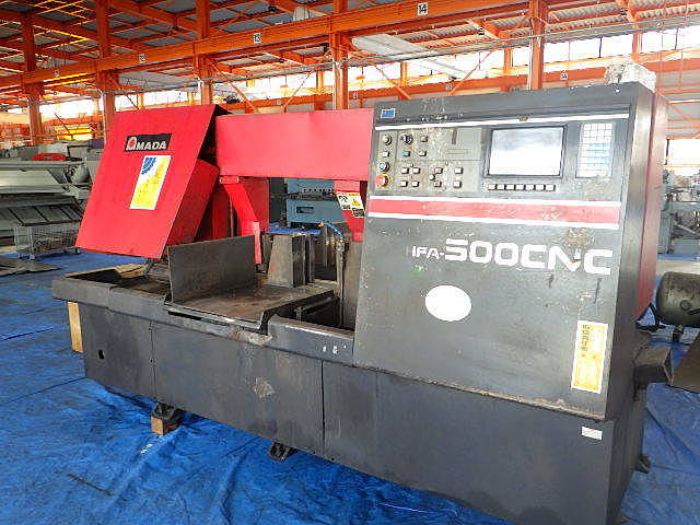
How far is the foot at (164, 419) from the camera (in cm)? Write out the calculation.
Opposite edges: (150, 419), (182, 419)
Real size ~ 16.6 cm
Size in the image = 182 - 150 = 32 px
Focal length ~ 570 px
Distance = focal length * real size / size in the image = 570 * 16.6 / 32 = 295.7 cm
